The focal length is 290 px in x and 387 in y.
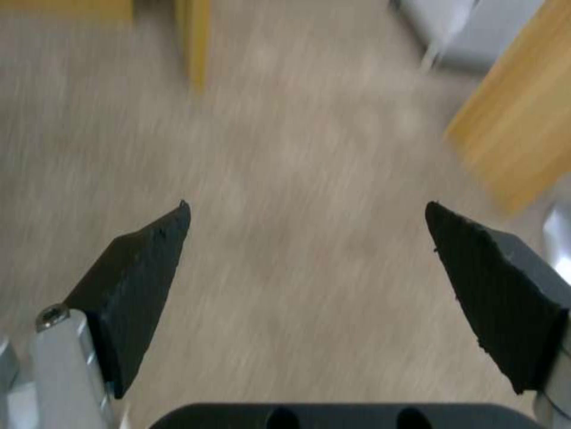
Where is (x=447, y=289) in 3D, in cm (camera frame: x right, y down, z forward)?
(27.9, 10.0, 50.9)

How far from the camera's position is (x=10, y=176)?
1.218 feet

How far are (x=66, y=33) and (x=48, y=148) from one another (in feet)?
0.613

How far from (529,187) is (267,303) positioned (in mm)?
620

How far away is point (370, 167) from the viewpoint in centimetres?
57.7

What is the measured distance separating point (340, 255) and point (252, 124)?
0.238 metres

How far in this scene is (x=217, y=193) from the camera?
1.490 ft

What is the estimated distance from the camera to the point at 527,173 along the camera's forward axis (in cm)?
62.8

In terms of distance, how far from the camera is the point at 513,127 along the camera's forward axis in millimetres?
632

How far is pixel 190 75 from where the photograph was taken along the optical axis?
0.535 metres

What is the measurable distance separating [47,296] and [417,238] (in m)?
0.560

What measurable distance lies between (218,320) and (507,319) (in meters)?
0.345

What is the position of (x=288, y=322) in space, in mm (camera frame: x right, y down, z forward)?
(0, 114, 405)

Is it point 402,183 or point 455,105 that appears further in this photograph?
point 455,105

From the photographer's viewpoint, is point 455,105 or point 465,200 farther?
point 455,105

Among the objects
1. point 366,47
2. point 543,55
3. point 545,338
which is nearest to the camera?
point 545,338

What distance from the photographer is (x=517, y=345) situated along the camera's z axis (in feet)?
0.256

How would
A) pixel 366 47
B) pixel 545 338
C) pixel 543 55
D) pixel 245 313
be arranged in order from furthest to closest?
pixel 366 47
pixel 543 55
pixel 245 313
pixel 545 338

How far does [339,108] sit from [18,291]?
1.859 feet

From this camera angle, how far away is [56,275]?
1.130ft

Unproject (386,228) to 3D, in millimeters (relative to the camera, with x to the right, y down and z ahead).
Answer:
(176, 20, 525)

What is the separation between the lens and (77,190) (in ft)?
1.279

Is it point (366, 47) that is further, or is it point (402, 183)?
point (366, 47)
